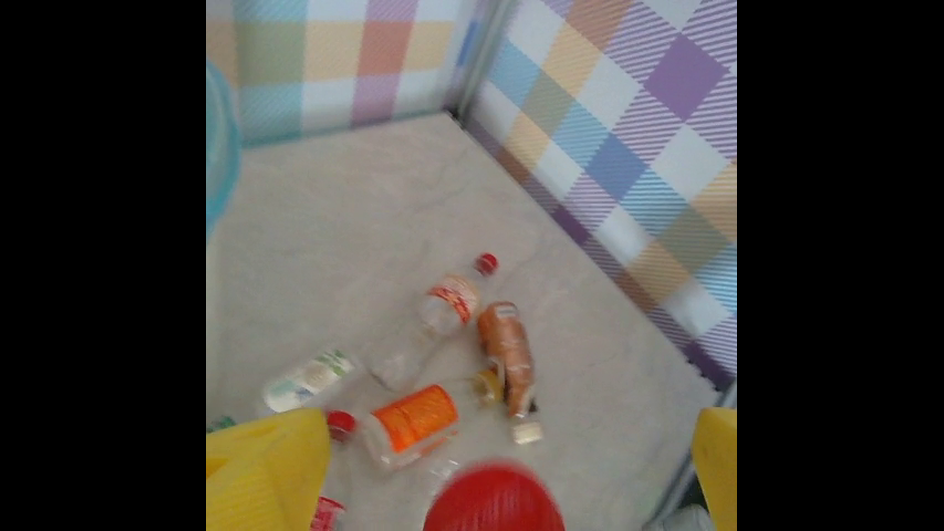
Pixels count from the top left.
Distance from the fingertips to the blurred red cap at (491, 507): 0.015 meters.
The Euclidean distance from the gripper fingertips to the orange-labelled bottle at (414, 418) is 0.351 meters.
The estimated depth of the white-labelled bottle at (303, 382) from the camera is 0.395 meters.
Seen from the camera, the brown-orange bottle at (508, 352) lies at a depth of 0.513 meters.
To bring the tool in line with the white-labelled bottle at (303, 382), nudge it left.
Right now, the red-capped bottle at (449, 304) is 0.425 meters from the gripper tips.
